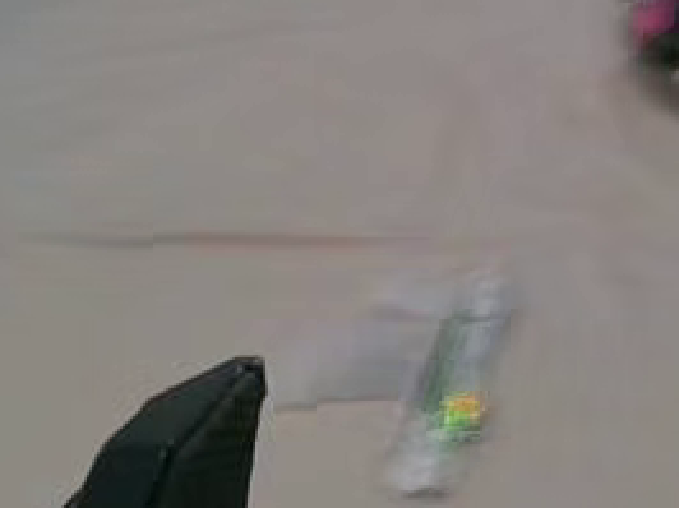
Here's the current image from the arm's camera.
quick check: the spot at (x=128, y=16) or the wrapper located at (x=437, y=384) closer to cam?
the wrapper located at (x=437, y=384)
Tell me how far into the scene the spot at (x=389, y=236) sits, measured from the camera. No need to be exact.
67 centimetres
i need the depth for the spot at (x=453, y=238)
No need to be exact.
65 centimetres
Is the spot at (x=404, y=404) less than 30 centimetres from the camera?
no
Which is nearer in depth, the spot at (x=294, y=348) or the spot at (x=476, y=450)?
the spot at (x=476, y=450)
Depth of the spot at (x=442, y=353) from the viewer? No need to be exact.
57 centimetres
